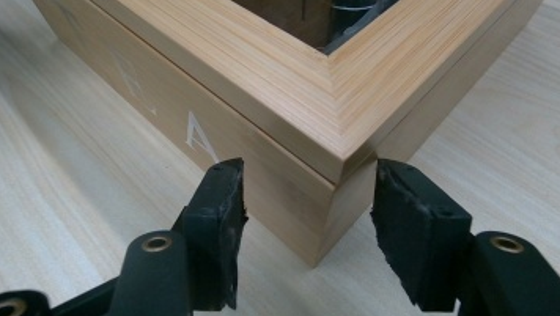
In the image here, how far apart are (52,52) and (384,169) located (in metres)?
0.237

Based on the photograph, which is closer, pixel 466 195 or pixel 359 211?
pixel 359 211

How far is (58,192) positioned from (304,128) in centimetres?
14.7

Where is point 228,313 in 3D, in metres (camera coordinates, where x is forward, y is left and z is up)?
(0.137, 0.021, -0.063)

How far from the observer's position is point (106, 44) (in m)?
0.153

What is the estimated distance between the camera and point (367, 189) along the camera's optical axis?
11.0 cm

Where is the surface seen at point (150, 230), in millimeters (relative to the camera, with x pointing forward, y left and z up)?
(157, 60, -33)

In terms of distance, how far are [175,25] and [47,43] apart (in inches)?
7.34

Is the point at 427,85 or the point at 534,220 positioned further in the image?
the point at 534,220

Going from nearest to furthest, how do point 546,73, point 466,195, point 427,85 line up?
1. point 427,85
2. point 466,195
3. point 546,73

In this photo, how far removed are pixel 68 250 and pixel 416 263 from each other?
0.488ft

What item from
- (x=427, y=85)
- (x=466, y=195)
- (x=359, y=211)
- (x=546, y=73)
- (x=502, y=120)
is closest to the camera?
(x=427, y=85)

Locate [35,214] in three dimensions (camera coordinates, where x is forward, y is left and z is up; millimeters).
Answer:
(163, 118, -27)

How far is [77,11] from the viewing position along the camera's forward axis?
0.493 ft

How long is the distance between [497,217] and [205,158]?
0.139 meters

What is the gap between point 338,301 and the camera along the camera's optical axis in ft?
0.457

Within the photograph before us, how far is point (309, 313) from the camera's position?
137 millimetres

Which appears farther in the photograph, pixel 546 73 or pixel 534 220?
pixel 546 73

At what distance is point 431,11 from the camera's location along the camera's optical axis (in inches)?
3.48

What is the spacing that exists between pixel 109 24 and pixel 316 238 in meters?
0.106

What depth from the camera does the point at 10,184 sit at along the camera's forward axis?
172 millimetres

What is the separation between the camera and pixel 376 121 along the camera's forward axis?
0.083 metres

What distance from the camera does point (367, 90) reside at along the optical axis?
0.087m
